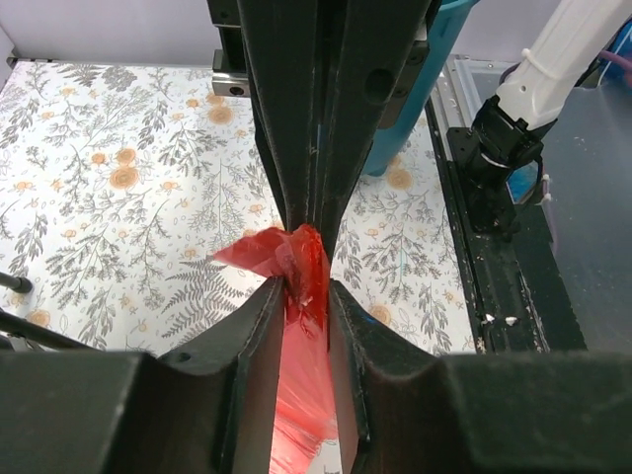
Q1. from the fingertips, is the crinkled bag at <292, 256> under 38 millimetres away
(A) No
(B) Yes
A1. B

